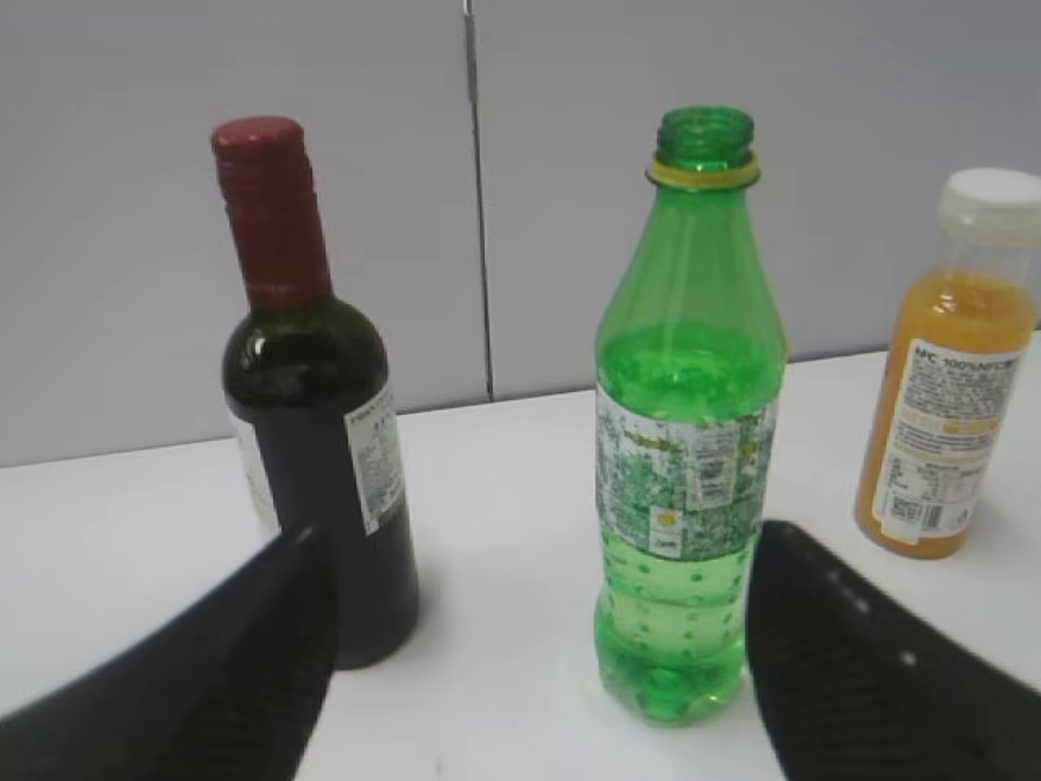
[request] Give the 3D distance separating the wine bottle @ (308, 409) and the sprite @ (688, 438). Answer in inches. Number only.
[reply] 5.0
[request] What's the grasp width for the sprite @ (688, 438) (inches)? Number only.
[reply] 2.1
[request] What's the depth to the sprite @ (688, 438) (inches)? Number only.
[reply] 9.3
